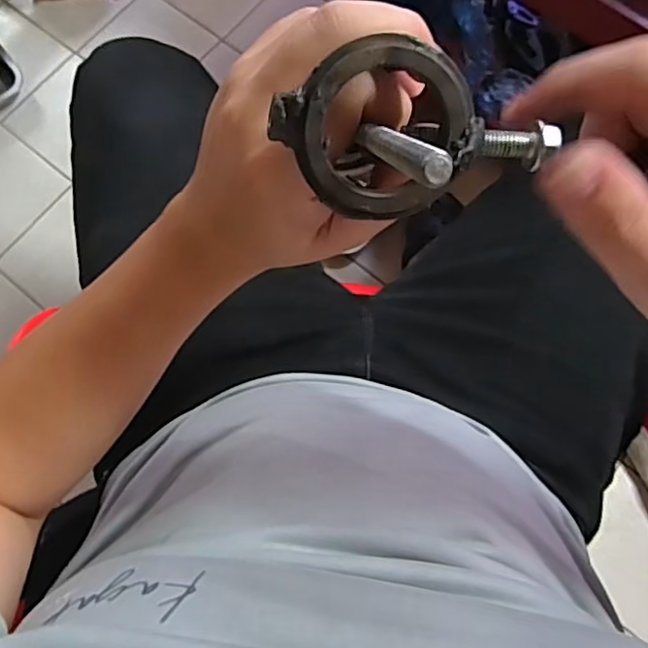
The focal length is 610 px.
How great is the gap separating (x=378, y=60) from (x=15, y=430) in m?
0.249

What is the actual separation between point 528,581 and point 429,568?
49mm

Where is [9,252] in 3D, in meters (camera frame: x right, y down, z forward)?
(-0.540, -0.124, 1.004)

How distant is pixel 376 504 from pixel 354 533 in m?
0.020

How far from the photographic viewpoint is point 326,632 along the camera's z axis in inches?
8.88

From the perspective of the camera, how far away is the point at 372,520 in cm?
30.0

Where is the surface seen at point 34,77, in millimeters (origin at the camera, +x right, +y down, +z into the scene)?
(-528, -451, 1054)

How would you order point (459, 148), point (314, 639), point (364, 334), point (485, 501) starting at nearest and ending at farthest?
point (459, 148) → point (314, 639) → point (485, 501) → point (364, 334)

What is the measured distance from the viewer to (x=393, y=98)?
18.9 centimetres

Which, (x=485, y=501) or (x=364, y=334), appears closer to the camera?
(x=485, y=501)

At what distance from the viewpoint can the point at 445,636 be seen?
0.235 metres

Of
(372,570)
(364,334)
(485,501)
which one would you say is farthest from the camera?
(364,334)

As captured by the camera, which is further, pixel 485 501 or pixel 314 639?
pixel 485 501

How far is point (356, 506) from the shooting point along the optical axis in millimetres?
305

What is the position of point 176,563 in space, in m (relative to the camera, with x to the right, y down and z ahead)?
(-0.061, 0.096, 0.250)

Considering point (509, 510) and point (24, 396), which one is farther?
point (509, 510)

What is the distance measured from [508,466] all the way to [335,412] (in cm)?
11.5

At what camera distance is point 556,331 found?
1.426ft

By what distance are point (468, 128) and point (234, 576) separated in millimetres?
186

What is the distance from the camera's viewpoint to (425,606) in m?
0.247

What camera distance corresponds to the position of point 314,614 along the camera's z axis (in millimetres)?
232

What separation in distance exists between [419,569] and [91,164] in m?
0.435

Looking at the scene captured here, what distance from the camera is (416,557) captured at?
0.291 meters
